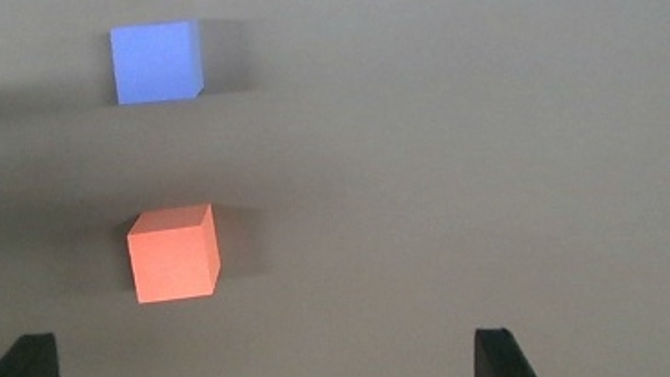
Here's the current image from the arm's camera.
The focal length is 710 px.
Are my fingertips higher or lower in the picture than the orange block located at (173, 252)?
Lower.
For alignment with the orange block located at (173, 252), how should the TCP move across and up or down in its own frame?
Left by 10.0cm and down by 12.3cm.
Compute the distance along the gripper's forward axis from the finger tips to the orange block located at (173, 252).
About 40.1cm.
